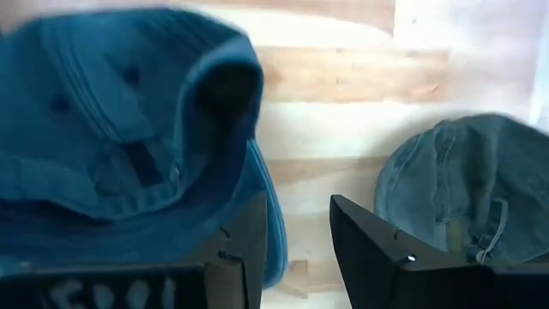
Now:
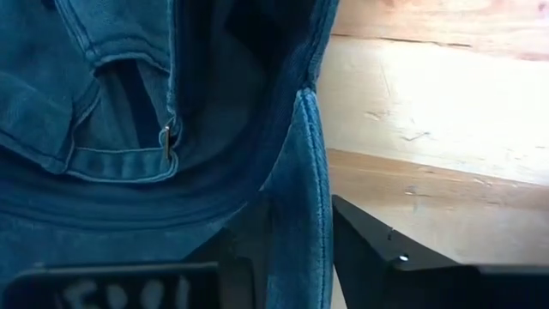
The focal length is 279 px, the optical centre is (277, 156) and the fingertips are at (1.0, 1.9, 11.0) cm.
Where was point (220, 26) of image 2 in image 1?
[192, 106]
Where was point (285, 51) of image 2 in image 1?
[235, 117]
